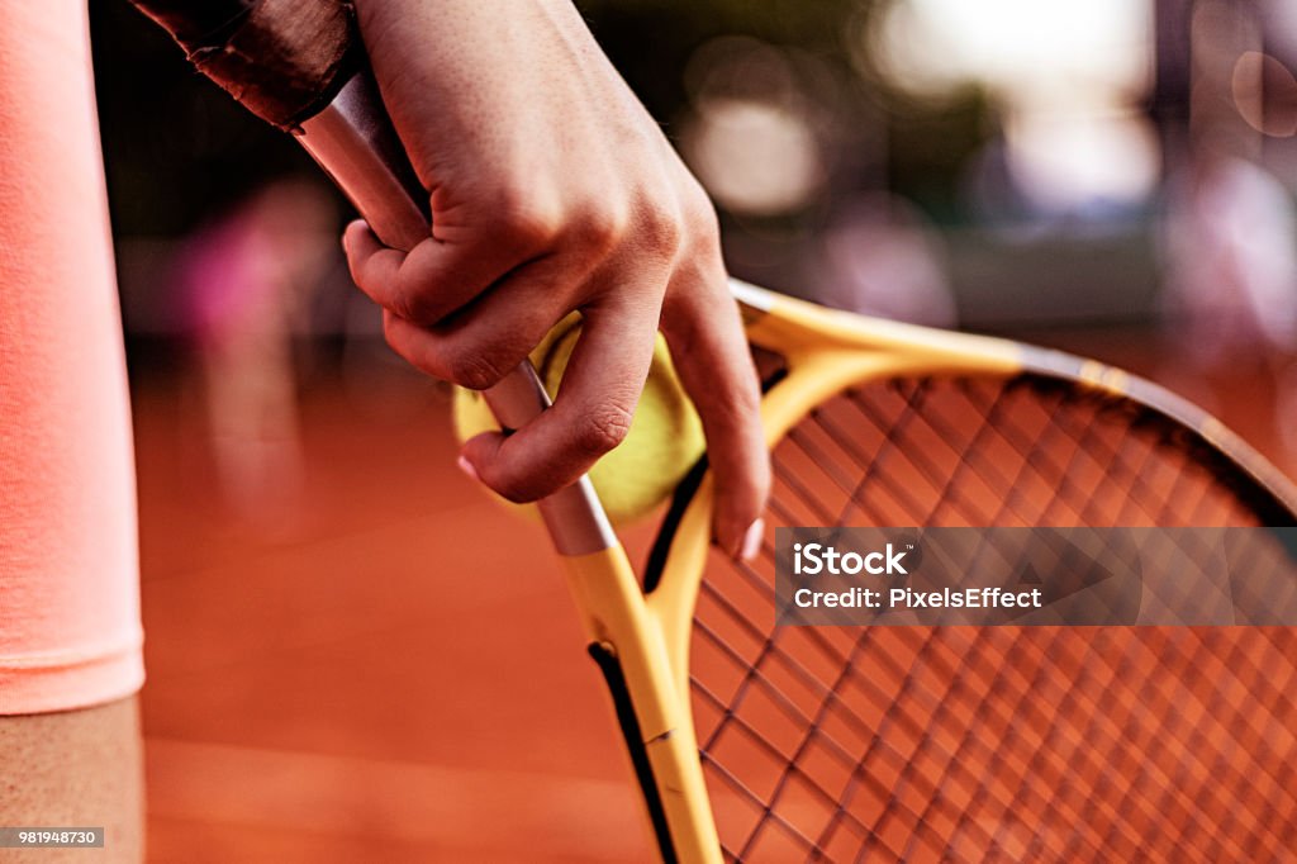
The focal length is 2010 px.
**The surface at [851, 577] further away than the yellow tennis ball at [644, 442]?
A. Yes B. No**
A

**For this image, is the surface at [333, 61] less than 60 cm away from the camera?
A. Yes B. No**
A

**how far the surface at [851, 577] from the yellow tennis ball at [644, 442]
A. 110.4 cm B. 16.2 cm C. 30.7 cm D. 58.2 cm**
B

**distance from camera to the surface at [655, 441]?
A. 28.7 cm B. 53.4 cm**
B

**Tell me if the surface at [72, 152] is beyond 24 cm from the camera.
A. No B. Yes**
B

